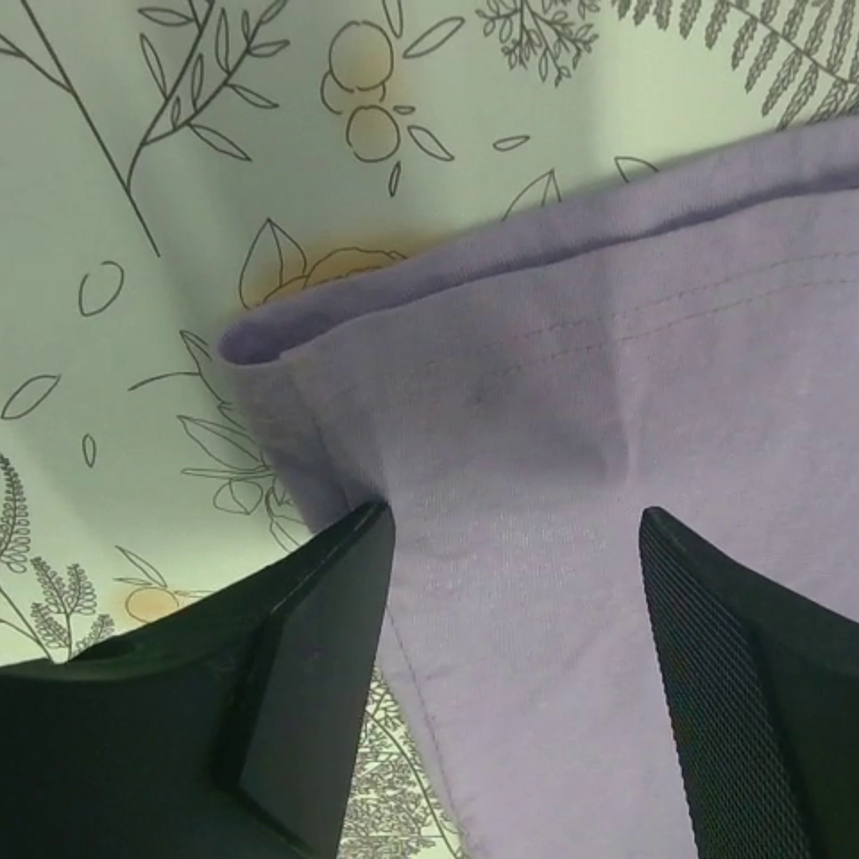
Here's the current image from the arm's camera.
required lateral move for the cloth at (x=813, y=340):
right
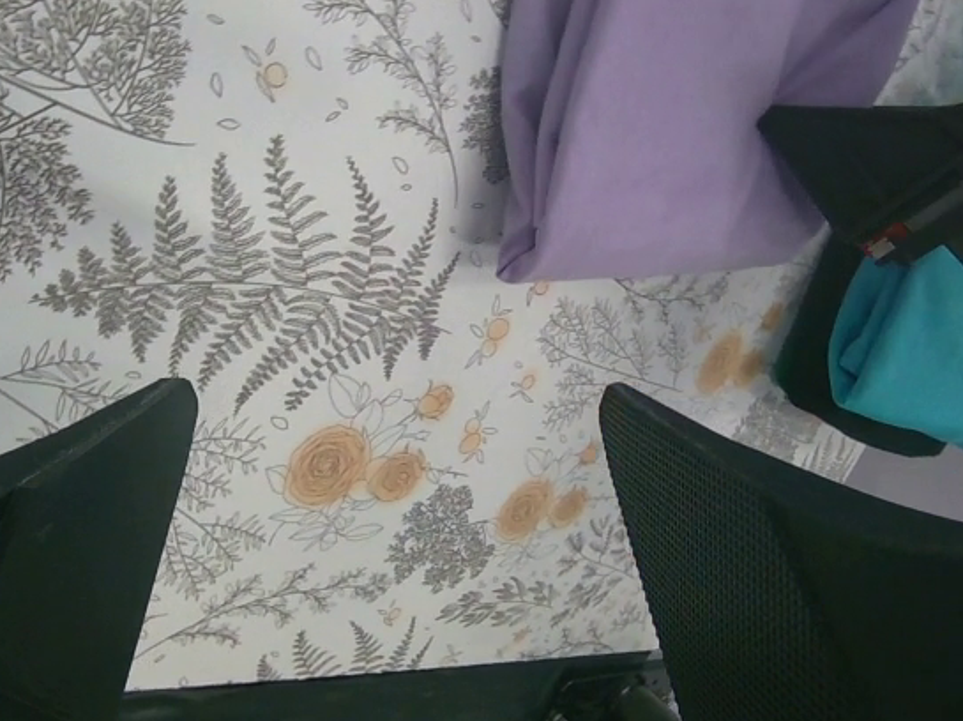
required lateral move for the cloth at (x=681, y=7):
right
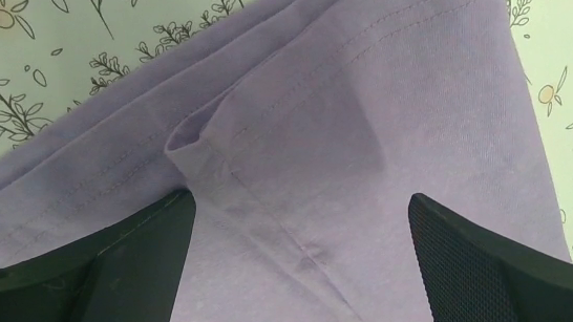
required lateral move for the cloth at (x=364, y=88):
right
